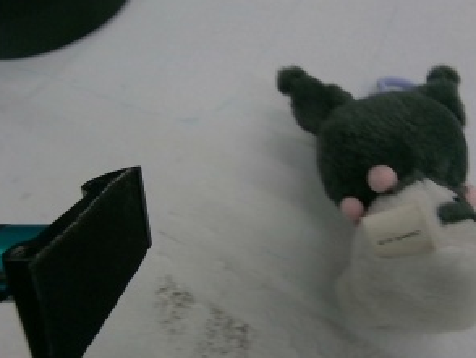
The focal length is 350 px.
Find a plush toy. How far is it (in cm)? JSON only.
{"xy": [416, 282], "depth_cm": 11.0}
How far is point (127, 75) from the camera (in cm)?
23.7
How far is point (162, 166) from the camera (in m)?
0.196
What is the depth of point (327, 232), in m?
0.169
